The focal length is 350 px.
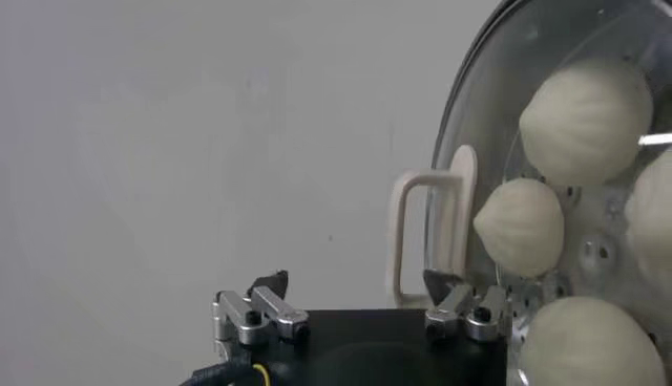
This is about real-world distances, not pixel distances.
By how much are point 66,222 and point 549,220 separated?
64.5cm

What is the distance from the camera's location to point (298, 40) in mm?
507

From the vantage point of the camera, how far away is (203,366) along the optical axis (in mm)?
529

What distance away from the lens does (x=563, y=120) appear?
195mm

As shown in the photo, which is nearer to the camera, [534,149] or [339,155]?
[534,149]

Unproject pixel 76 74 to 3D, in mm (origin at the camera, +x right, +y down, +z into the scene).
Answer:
(-400, -190, 527)

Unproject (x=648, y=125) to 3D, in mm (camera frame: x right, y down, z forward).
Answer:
(168, -40, 185)

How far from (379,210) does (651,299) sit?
1.164 feet

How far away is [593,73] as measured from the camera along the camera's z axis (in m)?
0.23

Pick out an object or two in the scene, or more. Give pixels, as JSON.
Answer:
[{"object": "handle", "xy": [431, 236]}]

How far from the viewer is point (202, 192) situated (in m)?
0.53

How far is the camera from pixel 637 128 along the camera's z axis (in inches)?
7.26

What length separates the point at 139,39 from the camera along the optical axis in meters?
0.52

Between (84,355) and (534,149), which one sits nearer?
(534,149)

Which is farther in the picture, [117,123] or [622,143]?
[117,123]

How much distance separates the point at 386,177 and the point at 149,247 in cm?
38.0

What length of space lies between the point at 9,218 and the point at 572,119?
0.74 m

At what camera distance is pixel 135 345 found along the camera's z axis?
1.759ft
